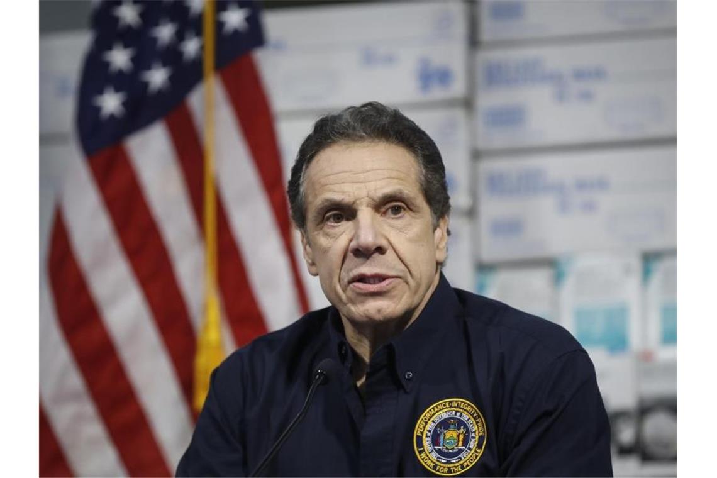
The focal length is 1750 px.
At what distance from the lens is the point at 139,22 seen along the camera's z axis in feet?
17.7

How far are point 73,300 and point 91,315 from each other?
71 mm

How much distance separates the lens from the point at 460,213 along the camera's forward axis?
515 cm

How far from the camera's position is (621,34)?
5.14 m

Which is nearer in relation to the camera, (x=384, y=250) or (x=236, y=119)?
(x=384, y=250)

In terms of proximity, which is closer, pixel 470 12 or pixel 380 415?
pixel 380 415

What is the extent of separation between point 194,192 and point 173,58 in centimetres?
42

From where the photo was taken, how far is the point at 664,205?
16.4 ft

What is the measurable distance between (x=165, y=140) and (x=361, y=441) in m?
2.80

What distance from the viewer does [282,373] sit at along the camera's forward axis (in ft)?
9.76

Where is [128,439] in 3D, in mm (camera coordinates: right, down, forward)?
(-694, 607, 5270)

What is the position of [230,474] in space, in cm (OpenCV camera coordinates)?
(-21, 38, 280)

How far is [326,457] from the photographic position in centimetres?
272

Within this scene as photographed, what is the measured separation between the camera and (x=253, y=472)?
95.4 inches

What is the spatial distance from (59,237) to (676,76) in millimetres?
1903

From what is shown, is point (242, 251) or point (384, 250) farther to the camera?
point (242, 251)

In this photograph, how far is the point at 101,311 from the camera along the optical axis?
5285 mm

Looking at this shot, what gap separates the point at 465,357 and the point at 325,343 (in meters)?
0.36

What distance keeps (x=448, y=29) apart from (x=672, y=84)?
2.22ft

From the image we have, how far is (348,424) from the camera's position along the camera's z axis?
2764 mm

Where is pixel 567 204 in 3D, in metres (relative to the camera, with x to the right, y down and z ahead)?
(0.61, -0.10, 5.08)
